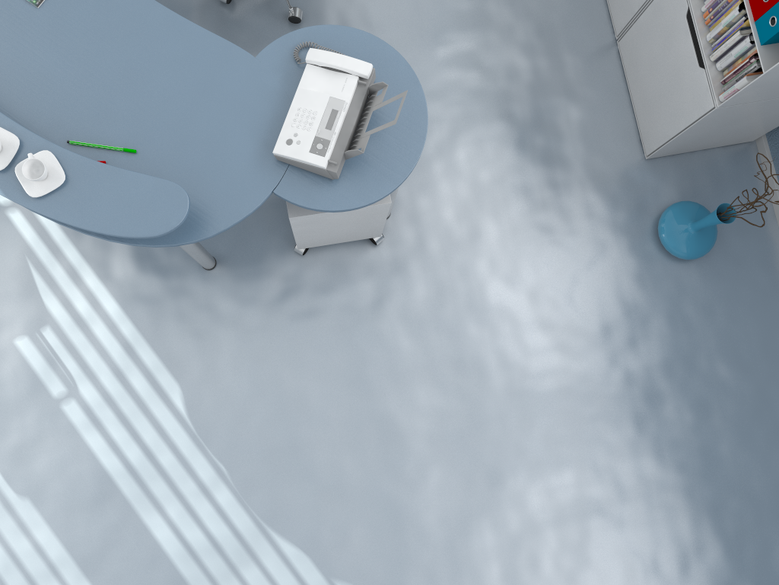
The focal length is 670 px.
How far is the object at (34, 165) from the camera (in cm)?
188.8
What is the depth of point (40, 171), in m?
1.903
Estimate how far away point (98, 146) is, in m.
2.074
